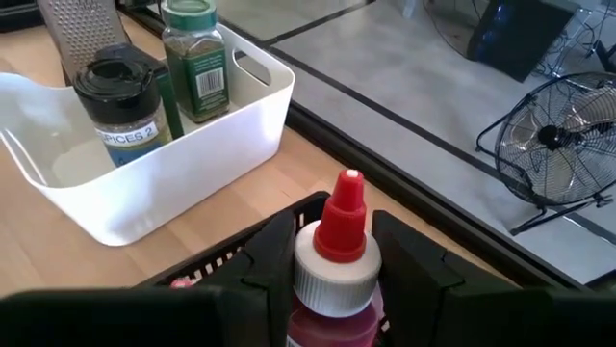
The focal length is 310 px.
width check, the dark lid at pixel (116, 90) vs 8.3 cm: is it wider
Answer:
No
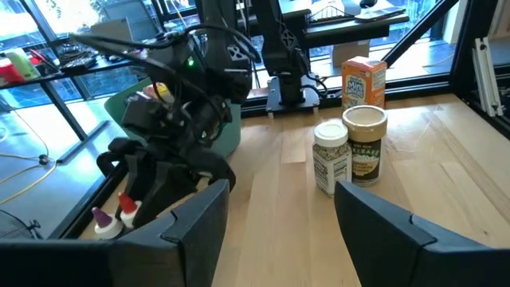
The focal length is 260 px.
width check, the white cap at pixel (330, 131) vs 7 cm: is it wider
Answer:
No
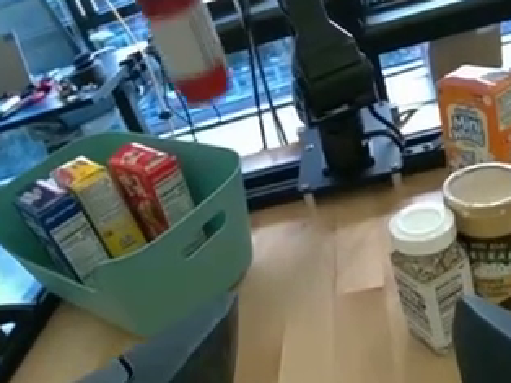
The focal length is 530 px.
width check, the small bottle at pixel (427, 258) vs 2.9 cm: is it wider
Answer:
Yes
